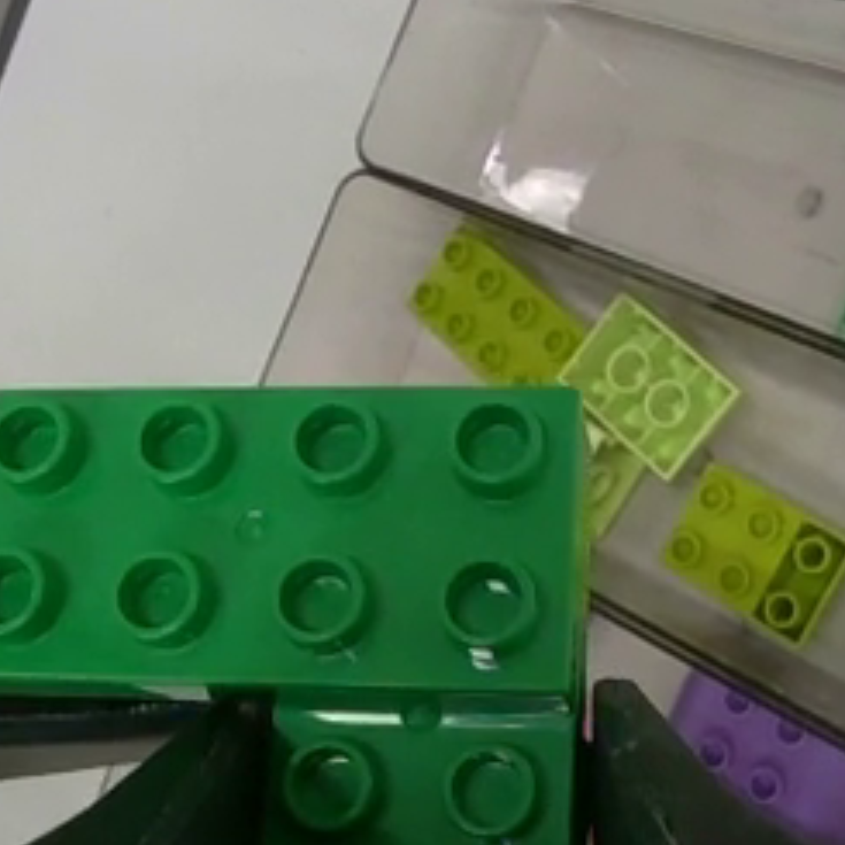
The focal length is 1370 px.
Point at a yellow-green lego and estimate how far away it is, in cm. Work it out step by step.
Location: (477, 301)
Edges: (460, 357), (529, 276)
Size in the image = sqrt((529 - 460)^2 + (357 - 276)^2) = 106 px
Actual size ≈ 3.2 cm
Distance from the camera = focal length * actual size / size in the image = 1370 * 3.2 / 106 = 41.4 cm
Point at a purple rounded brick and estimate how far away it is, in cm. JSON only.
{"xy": [791, 770], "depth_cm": 34.1}
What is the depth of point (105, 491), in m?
0.135
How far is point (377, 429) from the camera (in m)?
0.130
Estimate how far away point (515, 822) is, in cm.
12.5
